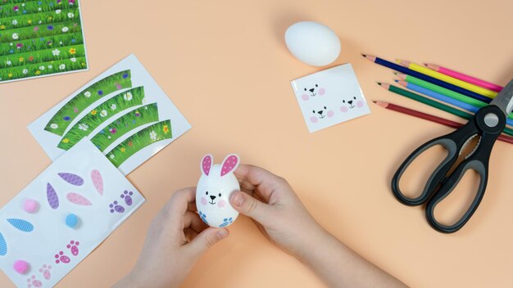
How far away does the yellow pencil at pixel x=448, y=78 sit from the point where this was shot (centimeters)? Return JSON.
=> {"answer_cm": 56.7}
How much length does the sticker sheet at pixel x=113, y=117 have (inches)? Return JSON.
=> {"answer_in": 5.1}
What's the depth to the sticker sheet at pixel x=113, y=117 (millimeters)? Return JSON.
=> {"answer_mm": 548}
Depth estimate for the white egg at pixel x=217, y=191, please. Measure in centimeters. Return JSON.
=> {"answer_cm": 46.7}
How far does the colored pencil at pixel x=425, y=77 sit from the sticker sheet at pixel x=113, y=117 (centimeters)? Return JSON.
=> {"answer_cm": 27.9}
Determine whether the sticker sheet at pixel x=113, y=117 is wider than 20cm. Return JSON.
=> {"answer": false}
